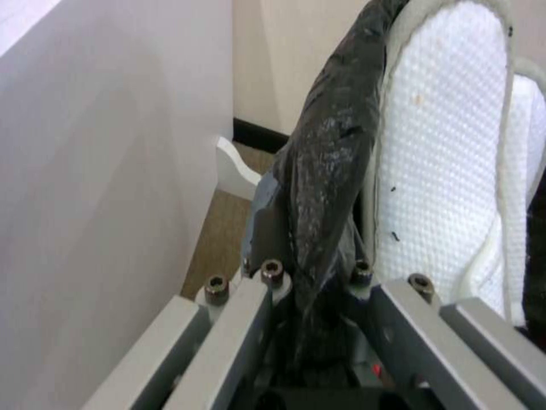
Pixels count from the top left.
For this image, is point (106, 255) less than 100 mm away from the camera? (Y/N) N
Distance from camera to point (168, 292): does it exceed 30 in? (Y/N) N
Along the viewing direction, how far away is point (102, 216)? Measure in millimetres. Depth: 229 mm.
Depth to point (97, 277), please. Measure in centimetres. 23.8 cm from the camera.
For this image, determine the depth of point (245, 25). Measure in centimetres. It's 48.9 cm away.
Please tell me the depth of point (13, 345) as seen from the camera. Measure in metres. Around 0.169 m.
